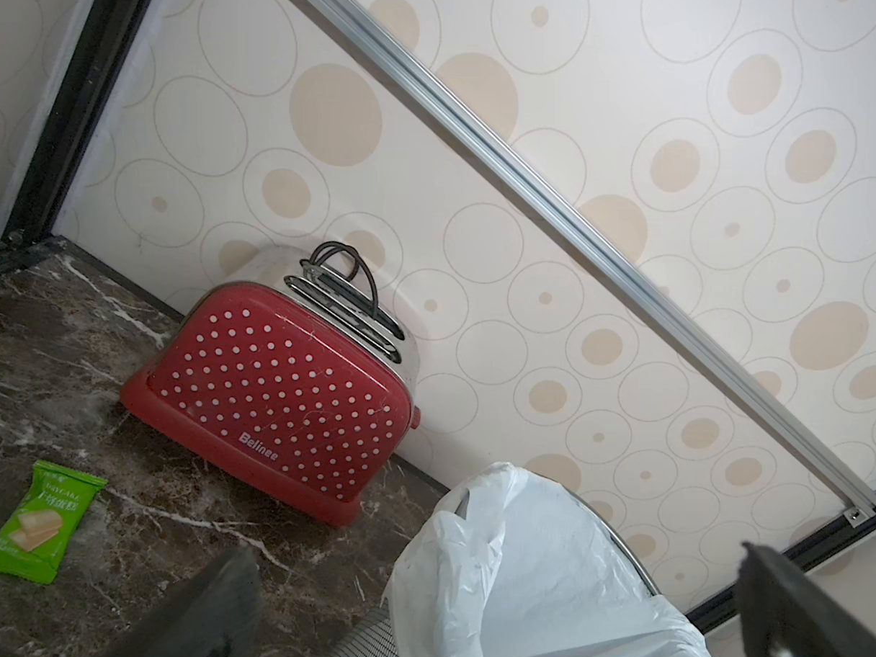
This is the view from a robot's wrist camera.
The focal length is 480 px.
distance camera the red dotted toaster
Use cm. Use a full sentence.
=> The red dotted toaster lies at roughly 49.4 cm from the camera.
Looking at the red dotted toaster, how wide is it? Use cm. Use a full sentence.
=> The red dotted toaster is approximately 24.1 cm in width.
